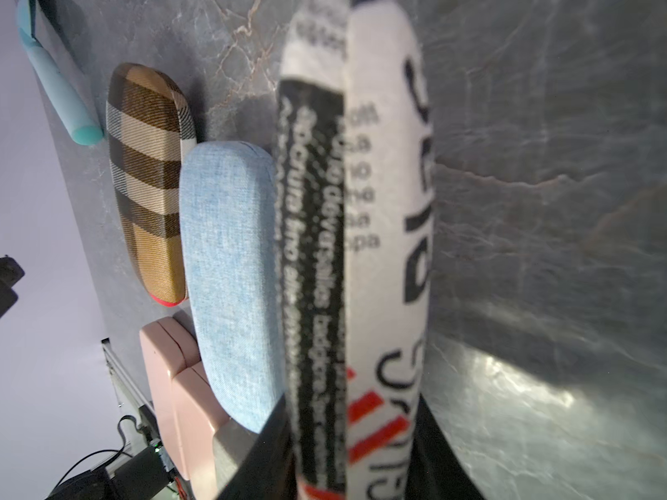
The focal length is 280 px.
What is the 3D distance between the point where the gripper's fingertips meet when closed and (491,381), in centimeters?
5.4

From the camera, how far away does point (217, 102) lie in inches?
6.35

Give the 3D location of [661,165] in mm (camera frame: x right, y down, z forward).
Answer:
(78, -19, 63)

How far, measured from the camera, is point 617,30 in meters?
0.06

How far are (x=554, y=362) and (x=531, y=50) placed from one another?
0.285 feet

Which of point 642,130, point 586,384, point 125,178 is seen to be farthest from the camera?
point 125,178

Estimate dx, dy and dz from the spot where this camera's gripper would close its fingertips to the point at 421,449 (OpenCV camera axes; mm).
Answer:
(14, -8, -36)

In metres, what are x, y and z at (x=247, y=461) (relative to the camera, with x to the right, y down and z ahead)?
(-0.019, 0.045, 0.066)

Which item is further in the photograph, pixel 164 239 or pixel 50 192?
pixel 50 192

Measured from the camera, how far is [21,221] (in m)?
0.49

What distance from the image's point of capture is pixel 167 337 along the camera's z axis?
0.28 m

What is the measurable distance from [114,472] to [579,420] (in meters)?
0.58

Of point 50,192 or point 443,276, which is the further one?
point 50,192

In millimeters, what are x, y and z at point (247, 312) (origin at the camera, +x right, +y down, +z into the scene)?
(-39, 27, 132)

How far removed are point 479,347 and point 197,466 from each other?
0.925ft

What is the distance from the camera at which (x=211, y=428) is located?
219 mm

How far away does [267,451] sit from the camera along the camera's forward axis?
6.5 cm

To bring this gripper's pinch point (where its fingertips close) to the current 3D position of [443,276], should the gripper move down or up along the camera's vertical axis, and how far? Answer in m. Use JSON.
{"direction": "up", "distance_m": 0.039}

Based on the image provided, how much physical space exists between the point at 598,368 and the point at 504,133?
0.233 ft

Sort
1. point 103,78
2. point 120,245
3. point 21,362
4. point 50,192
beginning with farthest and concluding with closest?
point 21,362 > point 50,192 > point 120,245 > point 103,78

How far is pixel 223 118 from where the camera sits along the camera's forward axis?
162 mm

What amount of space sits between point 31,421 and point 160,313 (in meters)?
0.55

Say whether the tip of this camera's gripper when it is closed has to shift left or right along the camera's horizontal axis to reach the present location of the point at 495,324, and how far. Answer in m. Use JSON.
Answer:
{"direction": "right", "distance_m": 0.052}

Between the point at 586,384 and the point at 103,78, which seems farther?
the point at 103,78

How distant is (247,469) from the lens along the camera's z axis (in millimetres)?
64

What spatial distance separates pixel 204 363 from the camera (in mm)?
171

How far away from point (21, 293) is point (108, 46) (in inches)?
20.31
